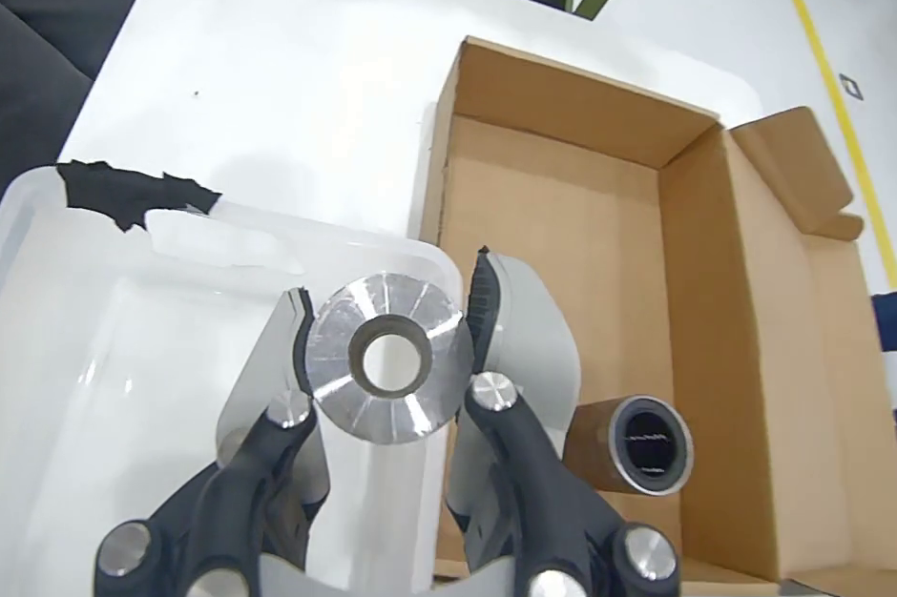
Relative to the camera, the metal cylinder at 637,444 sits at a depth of 10.0 inches.
